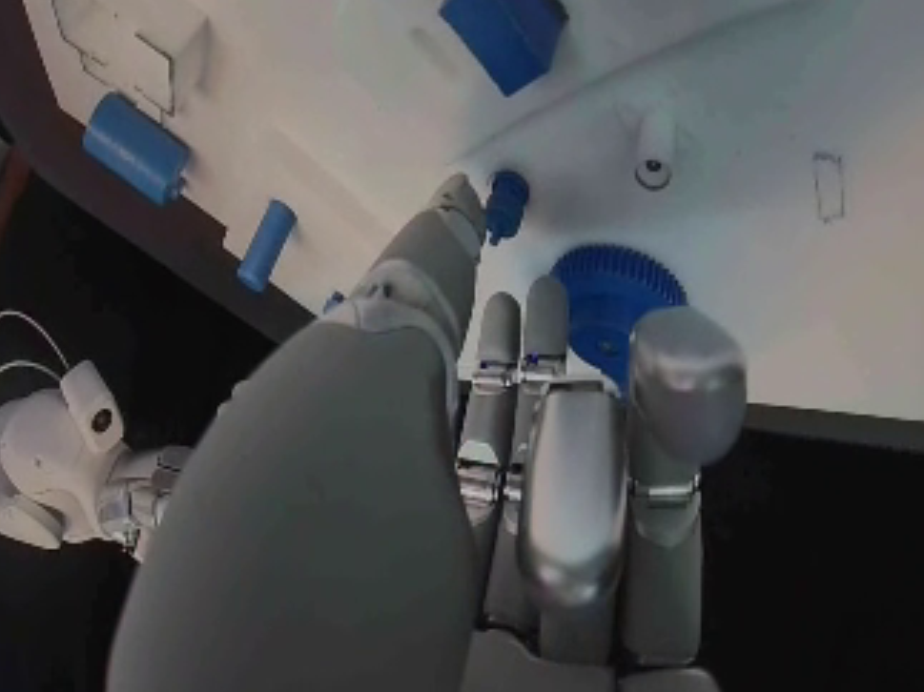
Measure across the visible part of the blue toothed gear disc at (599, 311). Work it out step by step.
Physical size ≈ 4.4 cm
Edge pixels: (574, 350), (640, 253)
Size in pixels = √((640 − 574)² + (350 − 253)²) = 117 px
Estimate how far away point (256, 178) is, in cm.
18.1
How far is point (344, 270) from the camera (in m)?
0.227
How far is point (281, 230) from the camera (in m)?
0.187
